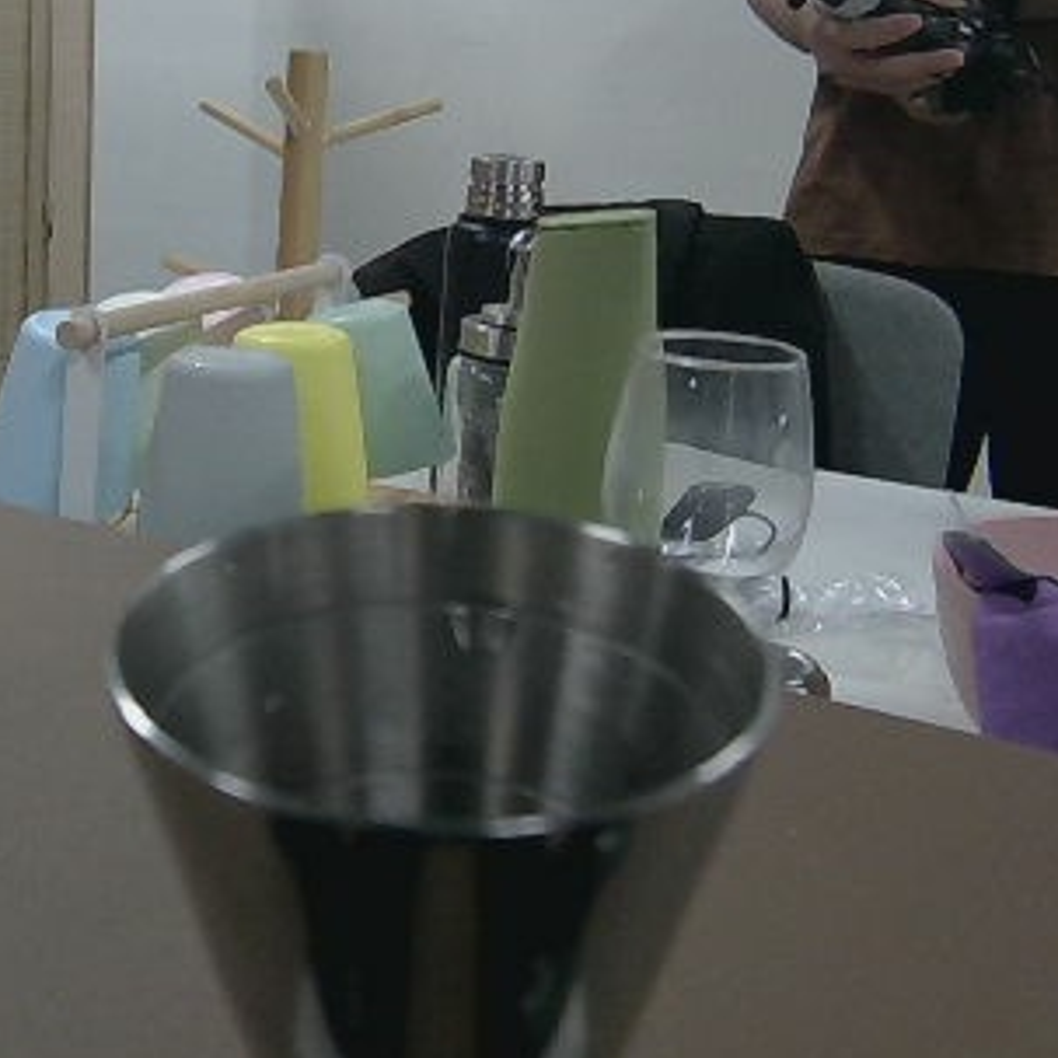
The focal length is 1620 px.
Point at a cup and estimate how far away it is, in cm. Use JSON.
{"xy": [445, 741], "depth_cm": 13.0}
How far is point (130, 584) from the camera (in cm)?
58.3
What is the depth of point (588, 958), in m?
0.105
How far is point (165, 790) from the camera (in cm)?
10.9
